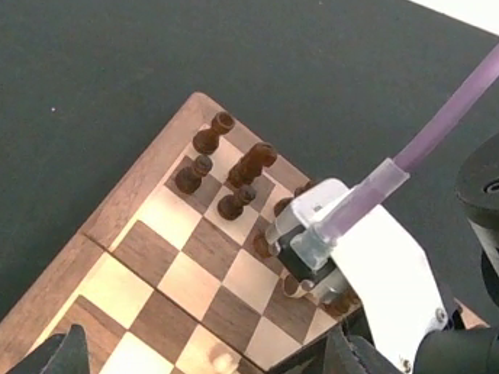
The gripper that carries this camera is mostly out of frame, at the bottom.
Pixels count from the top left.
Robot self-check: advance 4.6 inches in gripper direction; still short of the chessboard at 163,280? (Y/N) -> Y
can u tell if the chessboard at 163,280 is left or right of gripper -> left
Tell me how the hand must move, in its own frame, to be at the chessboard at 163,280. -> 1.0 inches left, 4.7 inches down, 7.2 inches forward
